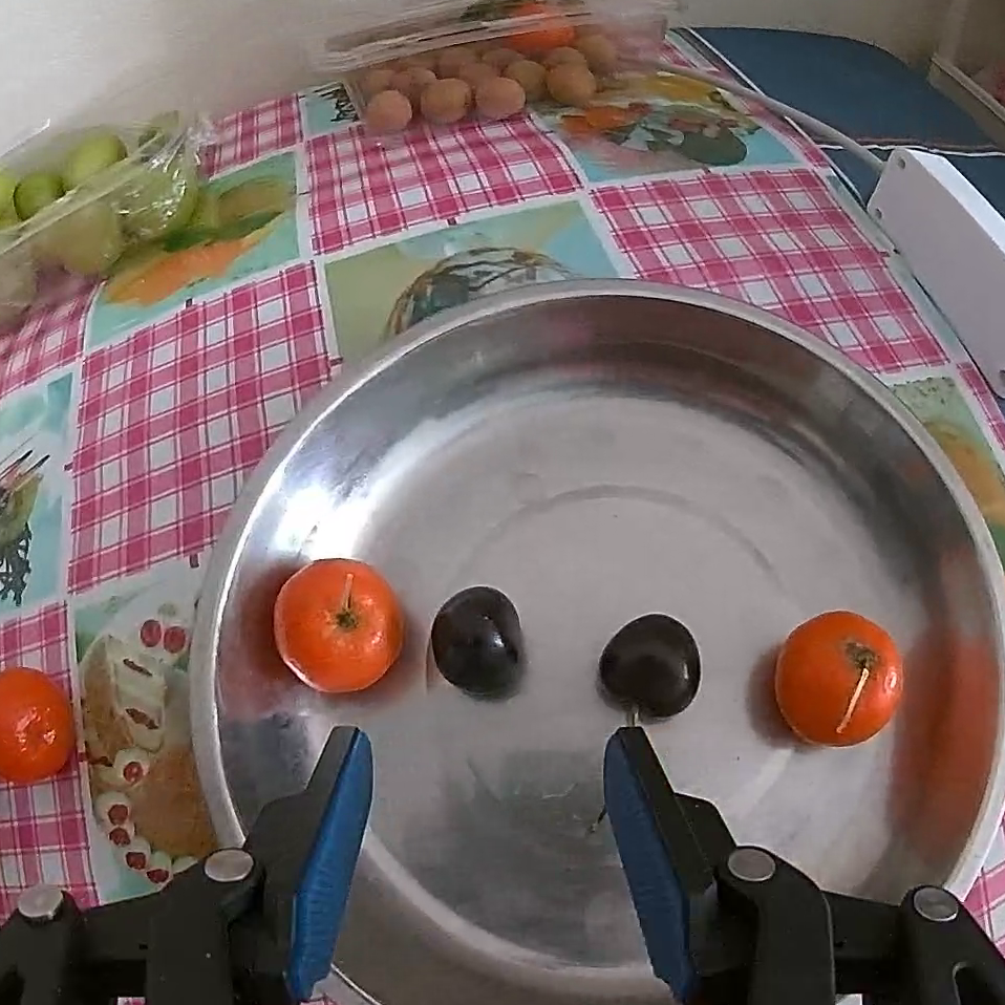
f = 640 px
With an aperture of 90 mm, is the gripper wide enough for the orange at column 337, row 608?
Answer: yes
Looking from the orange at column 337, row 608 in the image, is the silver plate at column 604, row 452 up or down?
Answer: up
Quick one: in the image, is the orange at column 337, row 608 right of the silver plate at column 604, row 452 or left of it?
Answer: left
